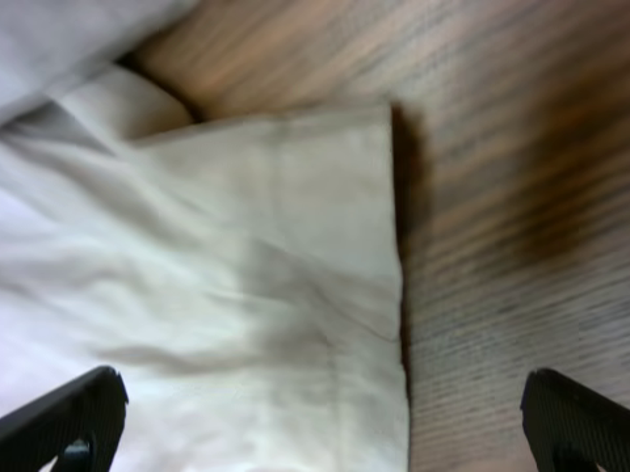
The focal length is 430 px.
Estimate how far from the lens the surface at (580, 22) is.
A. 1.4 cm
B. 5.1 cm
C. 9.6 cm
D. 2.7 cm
C. 9.6 cm

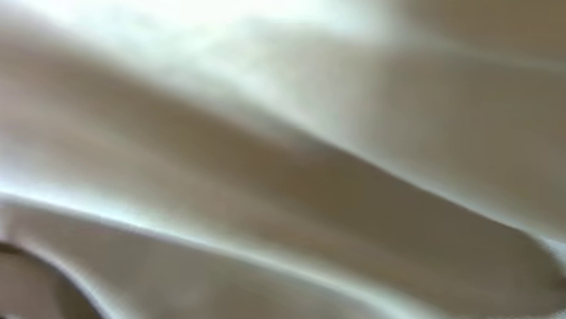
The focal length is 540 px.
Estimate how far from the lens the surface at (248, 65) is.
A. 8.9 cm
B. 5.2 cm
A. 8.9 cm

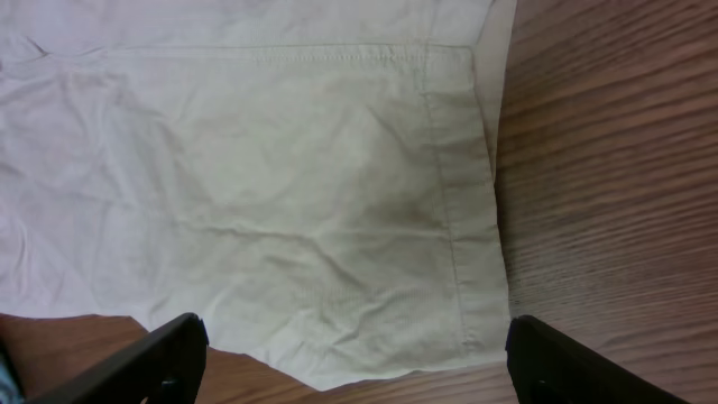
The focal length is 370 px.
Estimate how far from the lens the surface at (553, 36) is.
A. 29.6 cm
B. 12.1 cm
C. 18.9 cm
C. 18.9 cm

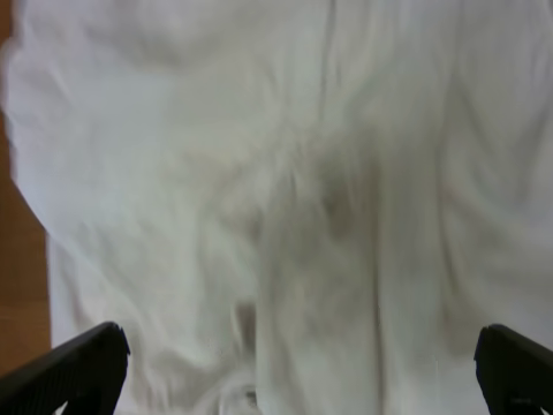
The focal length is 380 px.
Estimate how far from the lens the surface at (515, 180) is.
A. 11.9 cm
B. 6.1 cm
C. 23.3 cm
C. 23.3 cm

